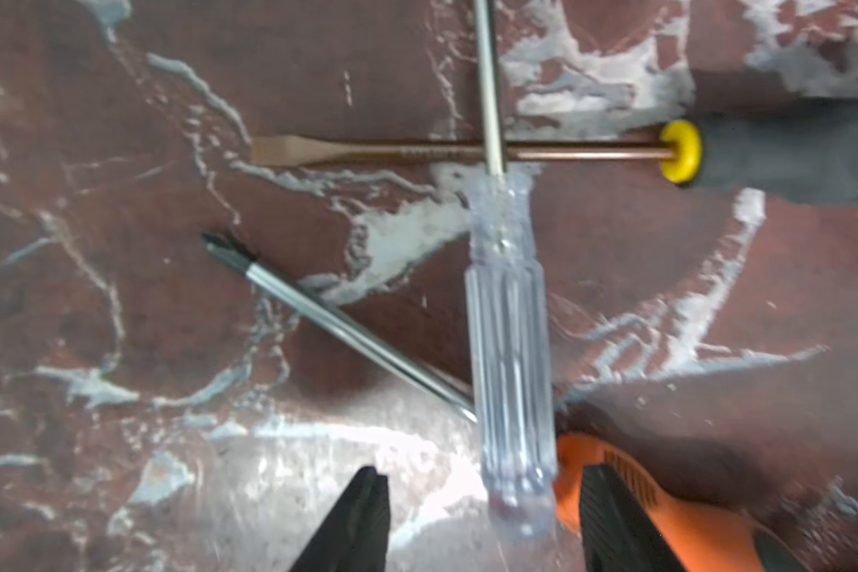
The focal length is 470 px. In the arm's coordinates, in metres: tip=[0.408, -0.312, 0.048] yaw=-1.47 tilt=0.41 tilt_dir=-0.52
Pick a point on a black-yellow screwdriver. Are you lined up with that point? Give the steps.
Black-yellow screwdriver: at (819, 150)
Going straight down, the gripper lands at: (473, 454)
Gap right in the image ≈ 0.081 m
Gap up in the image ≈ 0.062 m
Image right, in the arm's axes = (cos(yaw), sin(yaw)) = (cos(-1.47), sin(-1.47)) = (0.101, -0.995)
Image up, in the arm's axes = (-sin(yaw), cos(yaw)) = (0.995, 0.101)
Move = gap right × image right + gap up × image up = 0.081 × (0.101, -0.995) + 0.062 × (0.995, 0.101) = (0.070, -0.074) m
New position = tip + move = (0.408, -0.312) + (0.070, -0.074) = (0.478, -0.386) m
Distance to move = √(0.070² + (-0.074)²) = 0.102 m
Lined up (within 0.02 m)? 0.102 ≥ 0.02, so no
